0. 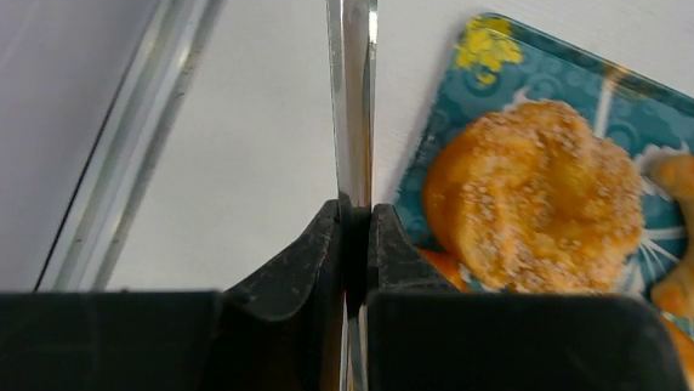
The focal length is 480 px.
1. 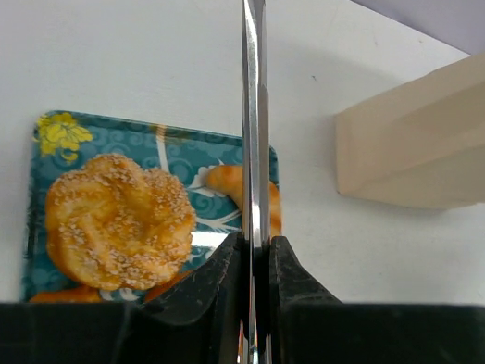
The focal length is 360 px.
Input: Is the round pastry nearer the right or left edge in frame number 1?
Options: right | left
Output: left
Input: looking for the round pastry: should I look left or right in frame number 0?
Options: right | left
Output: right
